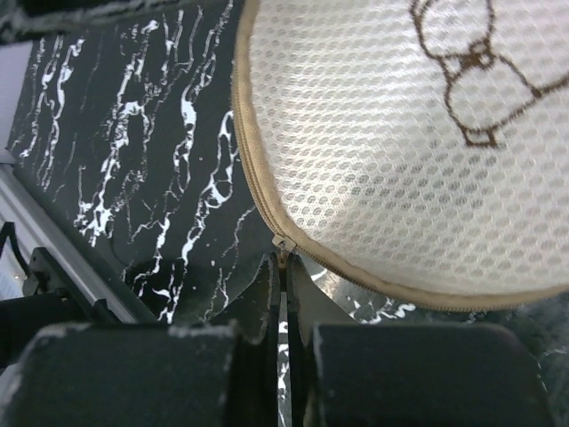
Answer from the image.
Is point (x=170, y=221) further back in the scene than point (x=294, y=267)?
Yep.
Between point (x=170, y=221) and point (x=350, y=118), how far is it? A rough figure will do.
Approximately 23cm.
Please tell me the depth of point (x=444, y=197) as seen from the camera. A rough figure will do.
Approximately 11cm.
Of the two, point (x=449, y=95) and point (x=60, y=149), which is closest to the camera?
Point (x=449, y=95).
quick q: point (x=350, y=118) under 9cm from the cam?
Nope.
How far off is point (x=60, y=149) from point (x=257, y=79)? A rough figure will do.
Approximately 38cm.
I'd like the distance from the camera to point (x=257, y=79). A rough figure will do.
Approximately 13cm.
how far is point (x=294, y=267) from point (x=449, y=95) in real life
A rough figure will do.
Approximately 7cm.
